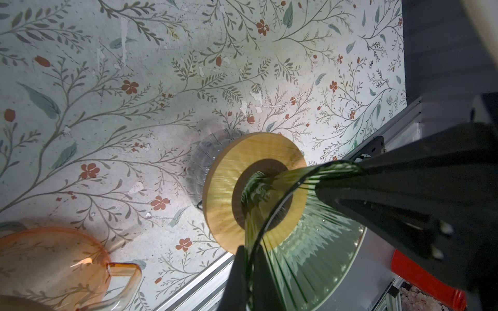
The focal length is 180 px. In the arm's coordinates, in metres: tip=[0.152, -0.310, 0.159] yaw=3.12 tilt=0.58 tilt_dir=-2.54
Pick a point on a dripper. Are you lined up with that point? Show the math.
Dripper: pixel (310, 256)
Where the gripper would land: (221, 220)
Offset right in the picture ~ 0.065 m
Offset up in the picture ~ -0.032 m
Picture right, in the arm's axes = (cos(yaw), sin(yaw)) = (cos(3.12), sin(3.12)) = (-1.000, 0.022)
Picture up, in the arm's axes = (-sin(yaw), cos(yaw)) = (-0.022, -1.000)
Move = offset right * picture right + offset up * picture up = 0.065 * (-1.000, 0.022) + (-0.032) * (-0.022, -1.000) = (-0.064, 0.033) m
New position = tip + move = (0.152, -0.310) + (-0.064, 0.033) = (0.088, -0.277) m
Length of the move = sqrt((-0.064)**2 + 0.033**2) = 0.072 m
Lined up (within 0.02 m)? 0.072 >= 0.02, so no
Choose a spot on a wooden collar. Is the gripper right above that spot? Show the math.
Wooden collar: pixel (229, 188)
Where the gripper would land: (221, 220)
Offset right in the picture ~ 0.007 m
Offset up in the picture ~ 0.023 m
Picture right, in the arm's axes = (cos(yaw), sin(yaw)) = (cos(3.12), sin(3.12)) = (-1.000, 0.022)
Picture up, in the arm's axes = (-sin(yaw), cos(yaw)) = (-0.022, -1.000)
Move = offset right * picture right + offset up * picture up = 0.007 * (-1.000, 0.022) + 0.023 * (-0.022, -1.000) = (-0.008, -0.023) m
New position = tip + move = (0.152, -0.310) + (-0.008, -0.023) = (0.144, -0.333) m
Length of the move = sqrt((-0.008)**2 + (-0.023)**2) = 0.024 m
Lined up (within 0.02 m)? 0.024 >= 0.02, so no
